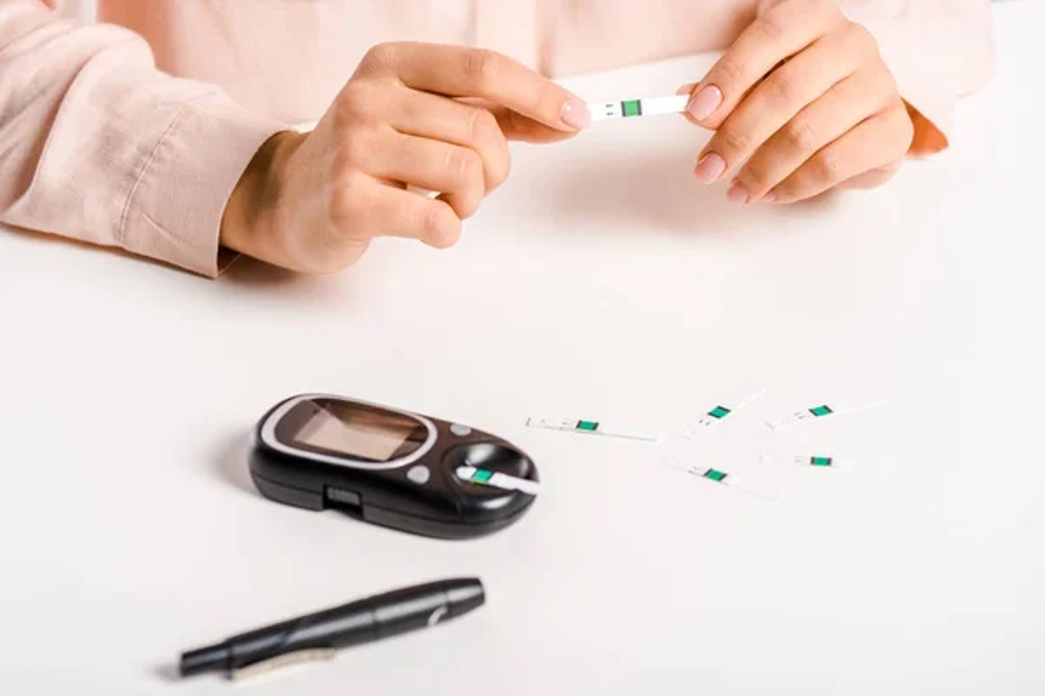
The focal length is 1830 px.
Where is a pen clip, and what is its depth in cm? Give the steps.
Location: (283, 662)
Edges: (232, 674), (333, 649)
Span in the image = √((333 − 232)² + (674 − 649)²) = 104 px
Physical span ≈ 3.1 cm
Distance from the camera = focal length × physical span ÷ span in the image = 1830 × 3.1 ÷ 104 = 54.5 cm
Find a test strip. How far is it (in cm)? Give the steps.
Location: (591, 428)
Edges: (526, 420), (659, 437)
Span in the image = √((659 − 526)² + (437 − 420)²) = 134 px
Physical span ≈ 4.7 cm
Distance from the camera = focal length × physical span ÷ span in the image = 1830 × 4.7 ÷ 134 = 64.2 cm
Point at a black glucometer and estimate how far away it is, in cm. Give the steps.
Location: (391, 468)
Edges: (255, 441), (533, 496)
Span in the image = √((533 − 255)² + (496 − 441)²) = 283 px
Physical span ≈ 9.2 cm
Distance from the camera = focal length × physical span ÷ span in the image = 1830 × 9.2 ÷ 283 = 59.5 cm
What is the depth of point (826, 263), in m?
0.755
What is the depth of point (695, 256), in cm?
75.7
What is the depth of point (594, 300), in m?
0.723
